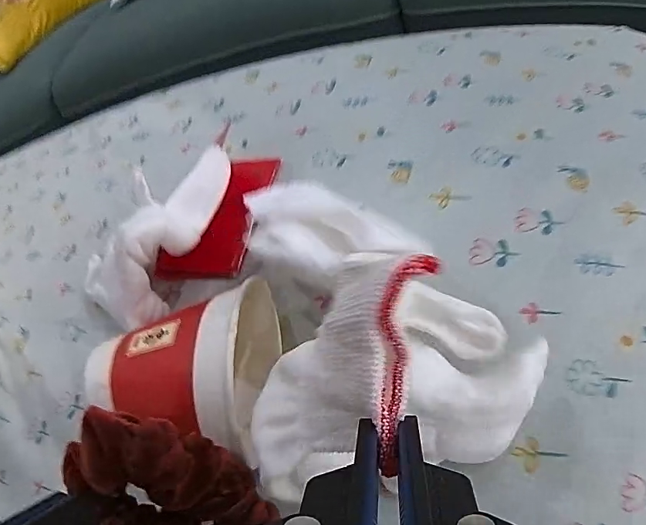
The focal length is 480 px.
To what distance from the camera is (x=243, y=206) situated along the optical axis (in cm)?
27.6

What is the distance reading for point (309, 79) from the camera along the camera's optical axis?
1.171 feet

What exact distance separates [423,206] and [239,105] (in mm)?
192

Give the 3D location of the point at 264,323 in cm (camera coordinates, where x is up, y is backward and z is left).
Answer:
(-2.5, -20.1, 2.5)

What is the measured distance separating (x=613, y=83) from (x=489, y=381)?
0.819ft

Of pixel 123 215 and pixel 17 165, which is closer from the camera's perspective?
pixel 123 215

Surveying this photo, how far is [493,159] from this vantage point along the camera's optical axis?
253 millimetres

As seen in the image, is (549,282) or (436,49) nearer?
(549,282)

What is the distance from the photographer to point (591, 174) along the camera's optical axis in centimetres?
22.8

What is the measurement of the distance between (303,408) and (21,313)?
270 millimetres

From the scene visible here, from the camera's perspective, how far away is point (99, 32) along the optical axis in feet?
2.730

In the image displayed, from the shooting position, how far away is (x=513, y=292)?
0.202 meters

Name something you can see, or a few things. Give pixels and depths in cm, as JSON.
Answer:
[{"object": "limp glove", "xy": [387, 370], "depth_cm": 13.4}]

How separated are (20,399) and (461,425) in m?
0.269

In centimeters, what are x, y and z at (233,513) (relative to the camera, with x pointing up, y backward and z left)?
(-8.8, -15.4, 3.5)

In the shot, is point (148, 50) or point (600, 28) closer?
point (600, 28)

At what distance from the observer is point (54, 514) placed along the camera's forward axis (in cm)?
12.4

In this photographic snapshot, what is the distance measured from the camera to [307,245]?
199 mm
